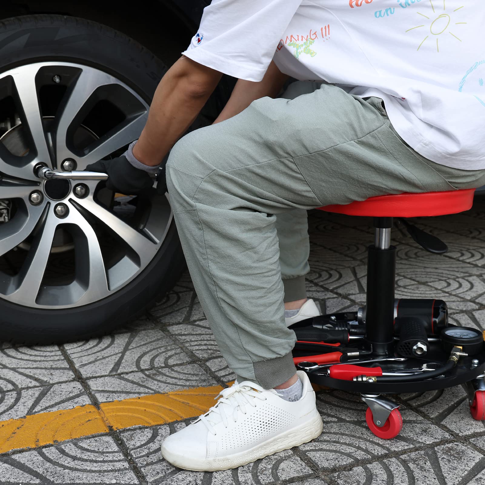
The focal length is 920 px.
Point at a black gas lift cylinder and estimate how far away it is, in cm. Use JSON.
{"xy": [380, 289], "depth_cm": 175.8}
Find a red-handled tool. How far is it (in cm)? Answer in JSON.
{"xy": [368, 371], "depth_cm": 168.0}
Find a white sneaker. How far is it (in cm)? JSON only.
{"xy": [244, 429], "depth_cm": 161.3}
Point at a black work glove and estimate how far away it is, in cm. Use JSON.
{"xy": [123, 176], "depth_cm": 178.1}
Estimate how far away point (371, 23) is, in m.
1.544
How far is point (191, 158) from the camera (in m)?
1.571
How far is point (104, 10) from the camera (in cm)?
201.1
